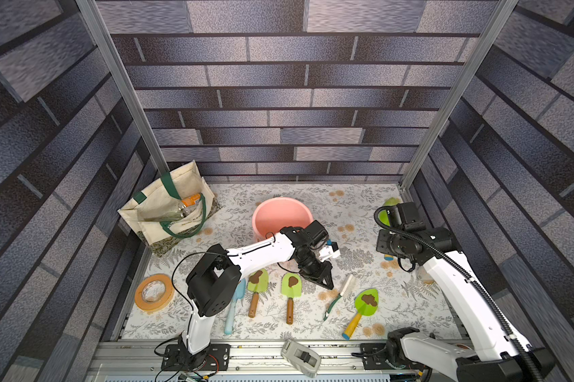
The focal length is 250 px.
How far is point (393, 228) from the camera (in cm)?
60.1
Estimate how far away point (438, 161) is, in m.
1.030
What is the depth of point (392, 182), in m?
1.263
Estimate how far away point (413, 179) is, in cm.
122.4
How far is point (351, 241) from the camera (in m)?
1.025
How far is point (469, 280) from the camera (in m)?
0.447
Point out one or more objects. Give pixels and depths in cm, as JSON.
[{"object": "blue trowel with soil", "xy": [231, 309], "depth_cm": 83.8}]
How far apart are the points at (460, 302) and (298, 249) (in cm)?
34.4
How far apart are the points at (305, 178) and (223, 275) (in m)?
0.861
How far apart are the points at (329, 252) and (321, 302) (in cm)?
21.0
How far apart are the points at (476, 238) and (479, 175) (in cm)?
21.1
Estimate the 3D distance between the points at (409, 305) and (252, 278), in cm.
56.6
